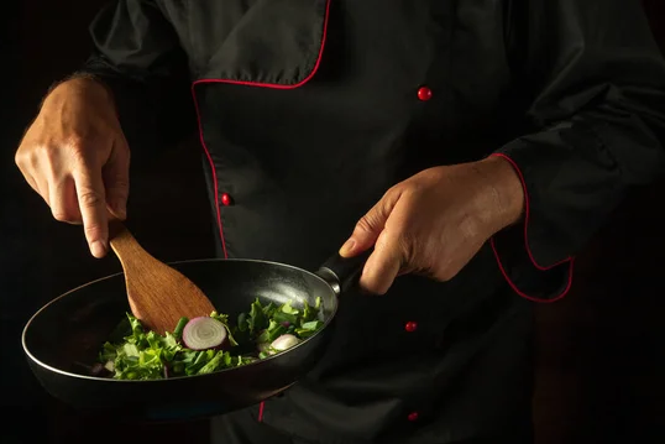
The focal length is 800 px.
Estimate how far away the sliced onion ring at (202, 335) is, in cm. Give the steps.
Endpoints: (182, 333), (227, 333)
Actual size ≈ 4.5 cm
Size in pixels = 227 − 182 = 45 px
Depth = focal length × actual size ÷ size in pixels = 800 × 4.5 ÷ 45 = 80.0 cm
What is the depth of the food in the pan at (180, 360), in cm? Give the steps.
Endpoints: (99, 351), (323, 325)
Actual size ≈ 22.3 cm
Size in pixels = √((323 − 99)² + (351 − 325)²) = 226 px
Depth = focal length × actual size ÷ size in pixels = 800 × 22.3 ÷ 226 = 78.9 cm
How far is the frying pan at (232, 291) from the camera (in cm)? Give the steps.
Endpoints: (20, 338), (328, 338)
Actual size ≈ 28.9 cm
Size in pixels = 328 − 20 = 308 px
Depth = focal length × actual size ÷ size in pixels = 800 × 28.9 ÷ 308 = 75.1 cm
